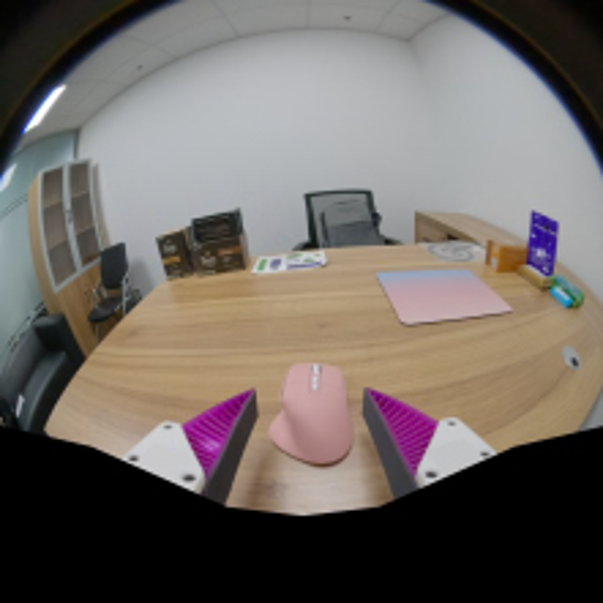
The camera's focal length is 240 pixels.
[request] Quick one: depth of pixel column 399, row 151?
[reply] Pixel column 399, row 151 sits about 145.6 cm away.
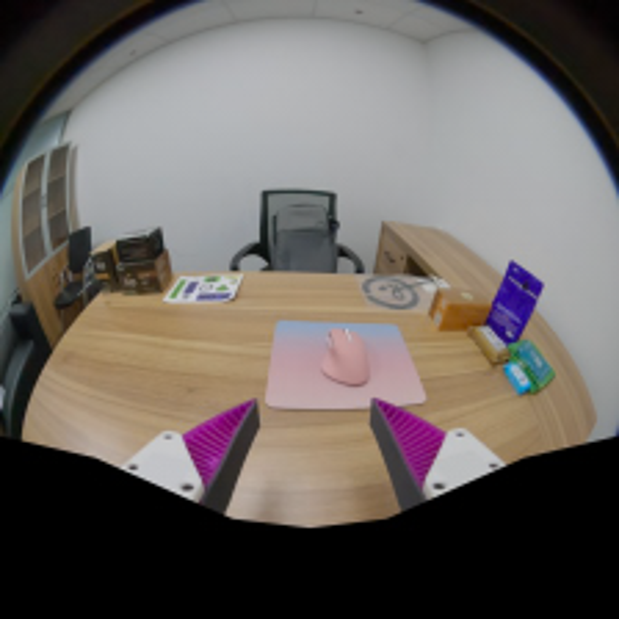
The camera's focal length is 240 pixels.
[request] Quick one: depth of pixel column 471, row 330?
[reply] Pixel column 471, row 330 sits about 48.0 cm away.
